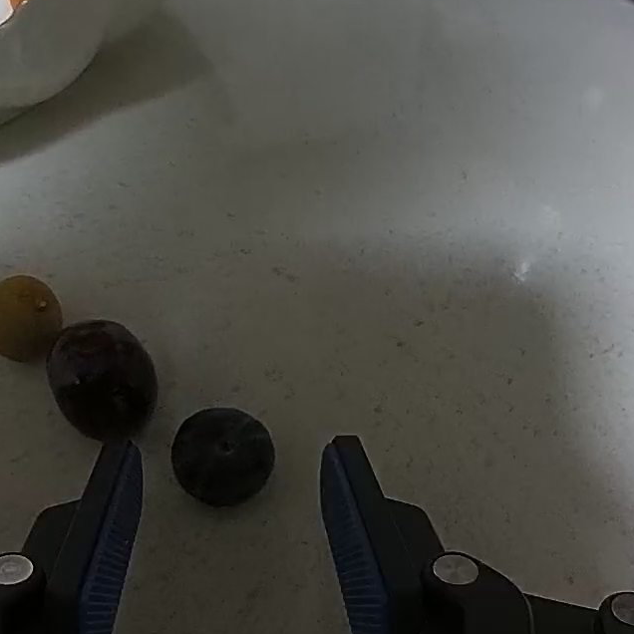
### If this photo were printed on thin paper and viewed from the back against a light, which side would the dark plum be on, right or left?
right

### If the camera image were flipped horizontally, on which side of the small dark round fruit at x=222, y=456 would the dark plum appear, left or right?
right

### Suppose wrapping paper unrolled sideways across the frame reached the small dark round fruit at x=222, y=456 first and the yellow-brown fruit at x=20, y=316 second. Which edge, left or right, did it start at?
right

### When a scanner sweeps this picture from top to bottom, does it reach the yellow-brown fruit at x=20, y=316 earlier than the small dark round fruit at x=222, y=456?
yes

